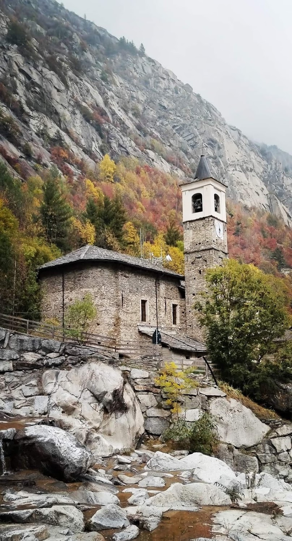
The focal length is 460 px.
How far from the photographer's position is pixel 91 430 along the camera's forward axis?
19297 millimetres

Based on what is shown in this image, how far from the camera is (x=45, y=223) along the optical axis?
142 ft

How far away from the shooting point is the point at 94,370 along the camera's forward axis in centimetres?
2203

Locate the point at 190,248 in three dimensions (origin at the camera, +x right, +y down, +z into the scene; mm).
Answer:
(3820, -1856, 38938)

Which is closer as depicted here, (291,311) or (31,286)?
(31,286)

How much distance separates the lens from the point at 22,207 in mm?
42281

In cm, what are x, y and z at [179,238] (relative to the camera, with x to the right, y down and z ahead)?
(478, -467, 6625)

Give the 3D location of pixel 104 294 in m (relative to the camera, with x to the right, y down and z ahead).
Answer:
(-2.72, 1.61, 30.36)

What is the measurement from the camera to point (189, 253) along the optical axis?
38812mm

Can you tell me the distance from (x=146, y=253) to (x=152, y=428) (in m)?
36.8

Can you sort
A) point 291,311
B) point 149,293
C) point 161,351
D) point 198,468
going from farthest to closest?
point 291,311 > point 149,293 > point 161,351 > point 198,468

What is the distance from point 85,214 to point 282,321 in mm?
31765

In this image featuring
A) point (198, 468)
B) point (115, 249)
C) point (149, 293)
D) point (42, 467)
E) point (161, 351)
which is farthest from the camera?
point (115, 249)

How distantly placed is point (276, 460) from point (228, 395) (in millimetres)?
3932

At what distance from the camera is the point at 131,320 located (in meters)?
31.3

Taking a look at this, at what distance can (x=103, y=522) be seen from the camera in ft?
34.8

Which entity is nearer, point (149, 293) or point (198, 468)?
point (198, 468)

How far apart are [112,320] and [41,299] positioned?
19.2ft

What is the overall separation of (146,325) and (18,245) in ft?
36.4

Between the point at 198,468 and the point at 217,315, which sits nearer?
the point at 198,468

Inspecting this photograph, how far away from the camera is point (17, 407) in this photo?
20.1m

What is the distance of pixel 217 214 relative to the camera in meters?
39.8

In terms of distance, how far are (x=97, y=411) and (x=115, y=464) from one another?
3.35 m
